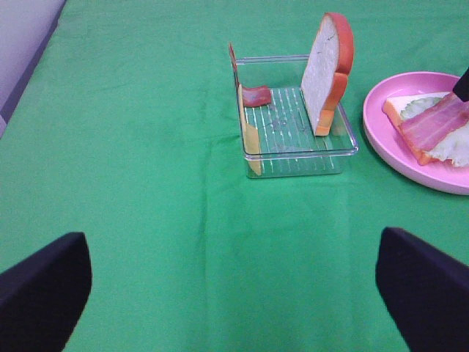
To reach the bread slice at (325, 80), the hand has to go right.
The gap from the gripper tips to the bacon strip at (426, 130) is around 419 mm.
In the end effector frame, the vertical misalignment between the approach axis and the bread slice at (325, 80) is 6 mm up.
